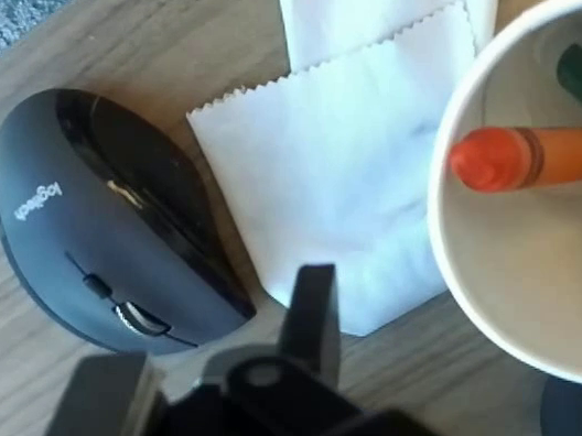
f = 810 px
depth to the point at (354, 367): 31.1 centimeters
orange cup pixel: not in this picture
